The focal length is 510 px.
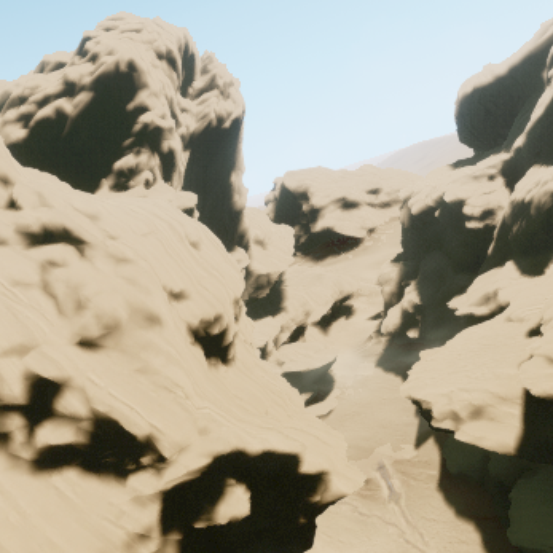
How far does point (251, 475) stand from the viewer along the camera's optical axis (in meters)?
25.5

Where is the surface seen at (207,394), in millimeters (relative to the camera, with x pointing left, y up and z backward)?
(3758, -6858, -30207)

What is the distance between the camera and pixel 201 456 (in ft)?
83.9

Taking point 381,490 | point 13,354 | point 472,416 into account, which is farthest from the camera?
point 381,490

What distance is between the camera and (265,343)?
64198mm

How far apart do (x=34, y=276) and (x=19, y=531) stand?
45.3 feet

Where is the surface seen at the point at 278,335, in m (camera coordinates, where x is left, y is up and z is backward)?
(-0.67, -8.51, -73.56)

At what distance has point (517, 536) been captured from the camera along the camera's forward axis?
113ft

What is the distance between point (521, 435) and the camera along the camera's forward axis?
29.2m

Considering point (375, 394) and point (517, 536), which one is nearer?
point (517, 536)

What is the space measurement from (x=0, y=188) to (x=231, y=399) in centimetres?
2083

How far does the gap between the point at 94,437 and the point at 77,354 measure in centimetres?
464

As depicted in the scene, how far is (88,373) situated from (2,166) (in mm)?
17485

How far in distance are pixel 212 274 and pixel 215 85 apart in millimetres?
33717

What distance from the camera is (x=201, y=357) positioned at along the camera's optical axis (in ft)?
108

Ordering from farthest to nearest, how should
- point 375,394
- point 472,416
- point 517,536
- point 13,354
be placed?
1. point 375,394
2. point 517,536
3. point 472,416
4. point 13,354

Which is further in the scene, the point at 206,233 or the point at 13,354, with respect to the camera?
the point at 206,233

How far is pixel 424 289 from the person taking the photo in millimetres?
64285

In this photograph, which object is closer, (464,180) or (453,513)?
(453,513)

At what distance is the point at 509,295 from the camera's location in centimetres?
4559

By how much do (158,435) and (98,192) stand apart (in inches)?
1084

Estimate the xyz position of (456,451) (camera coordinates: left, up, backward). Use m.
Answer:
(-18.06, -17.46, -48.54)

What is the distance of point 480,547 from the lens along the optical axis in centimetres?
4069
